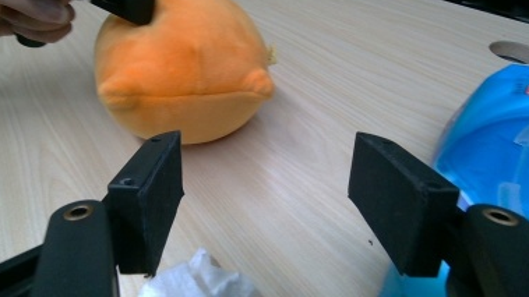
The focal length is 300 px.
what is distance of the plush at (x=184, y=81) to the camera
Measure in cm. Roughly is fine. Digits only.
19

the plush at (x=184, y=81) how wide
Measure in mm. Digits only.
115

